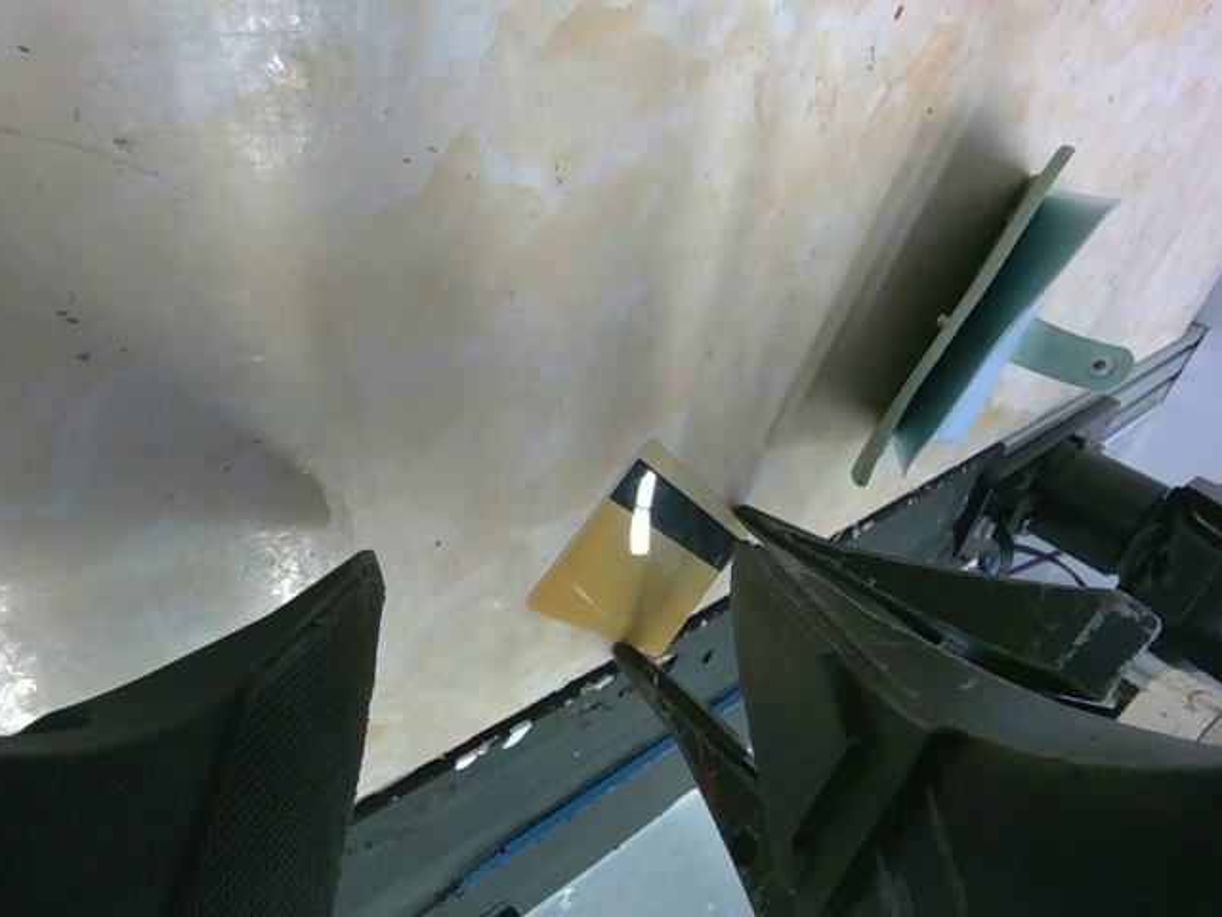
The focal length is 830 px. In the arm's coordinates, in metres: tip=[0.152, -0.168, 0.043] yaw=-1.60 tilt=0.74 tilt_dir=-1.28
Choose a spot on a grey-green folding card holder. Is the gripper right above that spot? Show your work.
Grey-green folding card holder: pixel (997, 333)
Spot straight below the gripper: (461, 477)
Gap right in the picture: about 0.190 m
Gap up in the picture: about -0.023 m (measured in the arm's xy plane; from this camera angle, the point appears above the landing spot)
Picture right, in the arm's axes = (cos(yaw), sin(yaw)) = (cos(-1.60), sin(-1.60)) = (-0.029, -1.000)
Picture up, in the arm's axes = (-sin(yaw), cos(yaw)) = (1.000, -0.029)
Move = gap right * picture right + gap up * picture up = 0.190 * (-0.029, -1.000) + (-0.023) * (1.000, -0.029) = (-0.029, -0.189) m
Target = tip + move = (0.152, -0.168) + (-0.029, -0.189) = (0.123, -0.357) m
Length of the move = sqrt((-0.029)^2 + (-0.189)^2) = 0.191 m
Lined up (within 0.02 m)? 0.191 >= 0.02, so no
